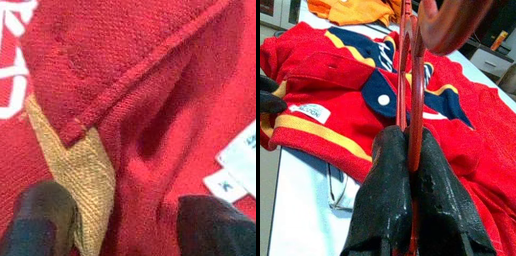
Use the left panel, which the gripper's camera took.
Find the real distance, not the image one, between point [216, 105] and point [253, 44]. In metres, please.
0.024
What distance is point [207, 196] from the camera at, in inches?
4.0
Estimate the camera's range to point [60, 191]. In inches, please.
3.8
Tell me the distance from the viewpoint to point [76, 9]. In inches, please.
3.9
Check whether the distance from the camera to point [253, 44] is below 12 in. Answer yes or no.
Yes.
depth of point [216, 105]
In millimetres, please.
122
